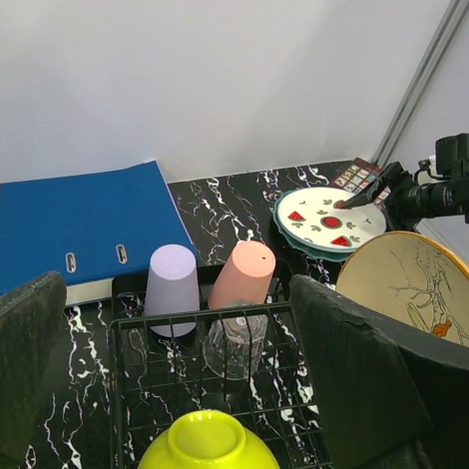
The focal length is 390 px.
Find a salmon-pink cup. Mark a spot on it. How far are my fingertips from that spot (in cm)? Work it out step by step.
Where the fingertips would meet: pixel (179, 283), depth: about 14.9 cm
Salmon-pink cup: pixel (243, 279), depth: about 51.7 cm
Forward = object depth - fingertip depth = 51.7 - 14.9 = 36.8 cm
Right of the fingertips: about 8.1 cm
Down from the fingertips: about 4.3 cm
Straight-line distance = sqrt(forward^2 + right^2 + down^2) = sqrt(36.8^2 + 8.1^2 + 4.3^2) = 37.9 cm
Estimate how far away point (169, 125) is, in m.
0.764
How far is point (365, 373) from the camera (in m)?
0.090
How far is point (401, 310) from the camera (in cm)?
29.0
